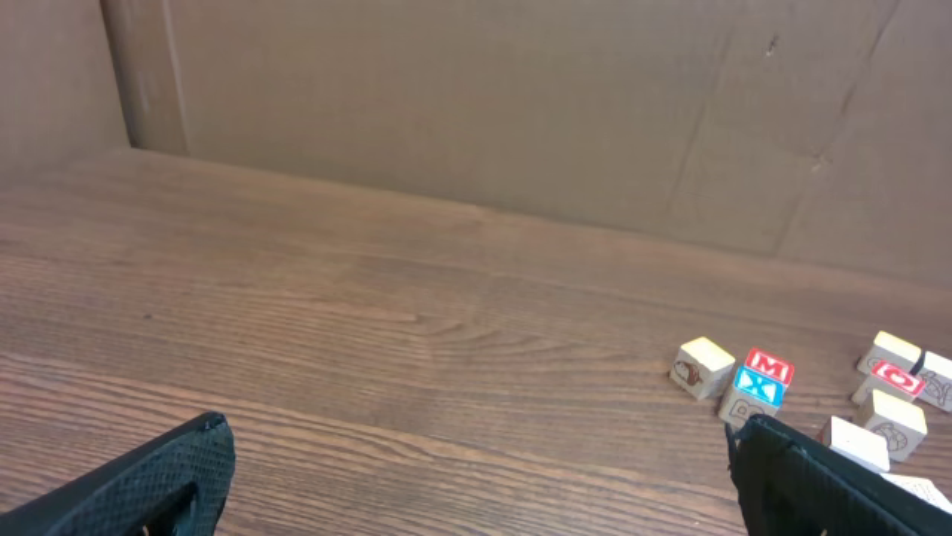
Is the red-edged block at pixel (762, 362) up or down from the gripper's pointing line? Down.
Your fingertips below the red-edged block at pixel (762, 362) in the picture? Yes.
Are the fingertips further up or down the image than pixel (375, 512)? Up.
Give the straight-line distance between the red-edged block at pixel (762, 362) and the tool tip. 13.3 in.
